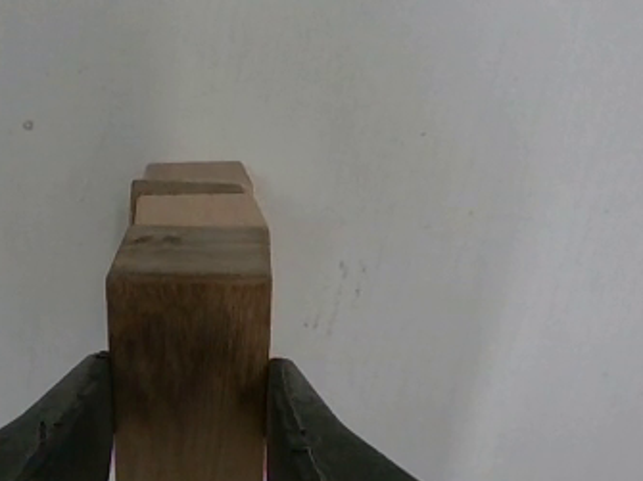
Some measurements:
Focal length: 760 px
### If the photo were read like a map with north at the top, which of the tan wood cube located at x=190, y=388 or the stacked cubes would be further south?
the tan wood cube

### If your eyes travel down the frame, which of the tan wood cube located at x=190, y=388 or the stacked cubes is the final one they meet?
the tan wood cube

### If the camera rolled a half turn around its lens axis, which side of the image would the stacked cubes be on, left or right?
right

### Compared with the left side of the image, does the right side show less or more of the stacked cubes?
less

